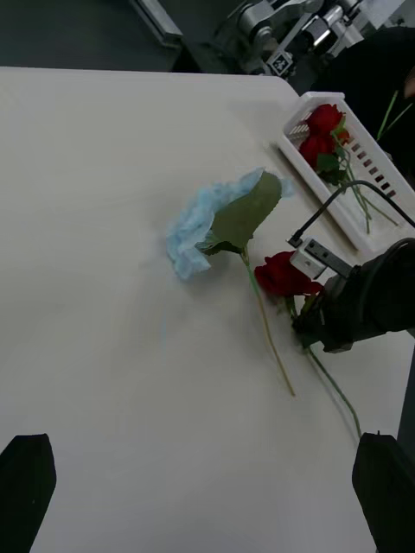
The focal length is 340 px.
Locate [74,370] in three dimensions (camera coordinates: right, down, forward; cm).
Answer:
(-11.4, 8.2, 29.4)

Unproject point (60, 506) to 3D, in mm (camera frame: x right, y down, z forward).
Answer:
(-106, 168, 244)

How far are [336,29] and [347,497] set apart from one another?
2.964 meters

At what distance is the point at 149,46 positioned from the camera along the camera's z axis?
2.208m

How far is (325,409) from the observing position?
1.489 ft

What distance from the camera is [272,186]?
341 mm

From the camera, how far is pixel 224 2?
350.2 centimetres

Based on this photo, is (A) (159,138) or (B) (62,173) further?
(A) (159,138)

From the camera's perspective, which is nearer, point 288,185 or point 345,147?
point 288,185

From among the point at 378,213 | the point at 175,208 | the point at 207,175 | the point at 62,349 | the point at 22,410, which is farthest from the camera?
the point at 378,213

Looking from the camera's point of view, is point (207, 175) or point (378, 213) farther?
point (378, 213)

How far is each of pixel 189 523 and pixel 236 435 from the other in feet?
0.306

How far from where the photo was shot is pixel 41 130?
1.294 feet

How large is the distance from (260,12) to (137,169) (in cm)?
189.5

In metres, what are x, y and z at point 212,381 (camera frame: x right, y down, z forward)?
(0.007, 0.115, 0.370)

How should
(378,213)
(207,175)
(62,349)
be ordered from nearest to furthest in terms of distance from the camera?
(62,349) < (207,175) < (378,213)

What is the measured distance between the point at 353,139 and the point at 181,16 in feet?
8.516

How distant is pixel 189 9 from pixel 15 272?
3.443 metres

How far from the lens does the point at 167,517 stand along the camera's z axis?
282 mm

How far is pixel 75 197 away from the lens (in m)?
0.379

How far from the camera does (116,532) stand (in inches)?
10.09

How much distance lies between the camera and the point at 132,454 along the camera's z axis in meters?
0.289

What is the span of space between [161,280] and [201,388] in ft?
0.422
